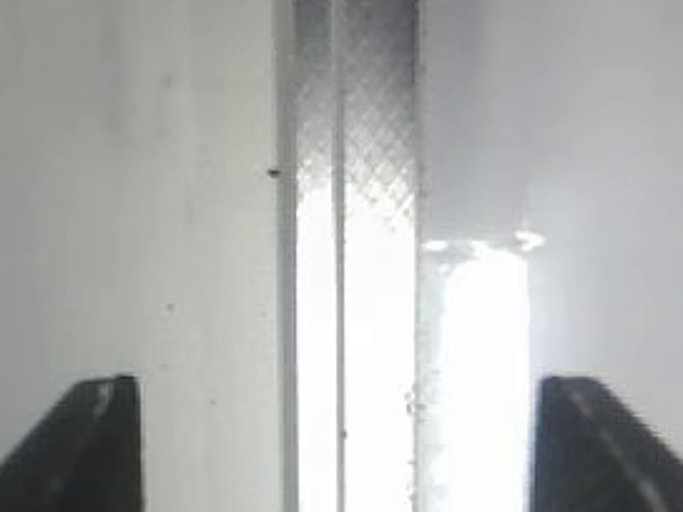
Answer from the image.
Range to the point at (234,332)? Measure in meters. It's 0.169 m away.
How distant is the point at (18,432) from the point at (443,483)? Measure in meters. That's roughly 0.059 m.
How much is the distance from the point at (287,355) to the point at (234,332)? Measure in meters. I get 0.008 m.
